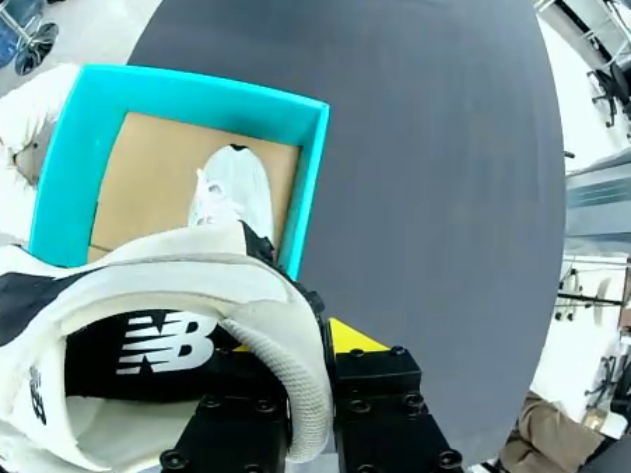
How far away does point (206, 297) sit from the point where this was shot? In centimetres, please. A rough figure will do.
about 8 cm
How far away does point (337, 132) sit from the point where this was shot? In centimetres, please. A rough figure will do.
about 42 cm
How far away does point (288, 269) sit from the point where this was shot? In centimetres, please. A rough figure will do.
about 27 cm
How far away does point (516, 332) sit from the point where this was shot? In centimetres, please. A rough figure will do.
about 50 cm
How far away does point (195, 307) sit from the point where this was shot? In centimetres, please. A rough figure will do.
about 8 cm
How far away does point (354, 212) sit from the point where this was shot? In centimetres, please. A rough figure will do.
about 43 cm
